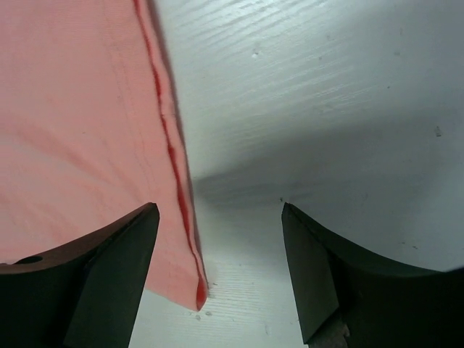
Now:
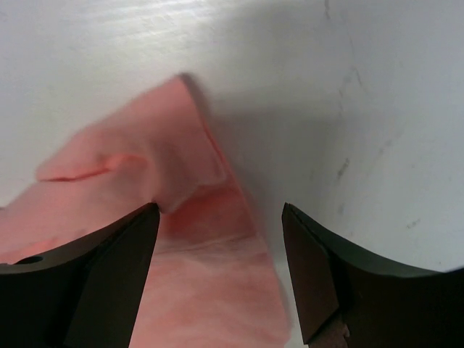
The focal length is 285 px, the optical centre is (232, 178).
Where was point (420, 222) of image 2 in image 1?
out of view
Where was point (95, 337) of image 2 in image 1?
on the gripper
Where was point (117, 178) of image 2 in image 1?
out of view
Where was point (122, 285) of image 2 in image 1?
on the gripper
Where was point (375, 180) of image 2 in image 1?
out of view
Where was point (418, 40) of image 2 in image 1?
out of view
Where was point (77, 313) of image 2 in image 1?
on the gripper
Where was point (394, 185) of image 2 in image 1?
out of view
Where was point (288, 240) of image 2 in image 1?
on the gripper
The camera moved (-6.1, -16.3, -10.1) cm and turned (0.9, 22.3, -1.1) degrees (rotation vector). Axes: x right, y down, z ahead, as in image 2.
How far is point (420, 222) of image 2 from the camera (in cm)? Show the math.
Match in image 1: out of view, so can't triangulate
Estimated depth ≈ 17.0 cm
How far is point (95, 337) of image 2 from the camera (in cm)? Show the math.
Match in image 1: it moves with the camera, so can't triangulate
Estimated depth ≈ 8.2 cm
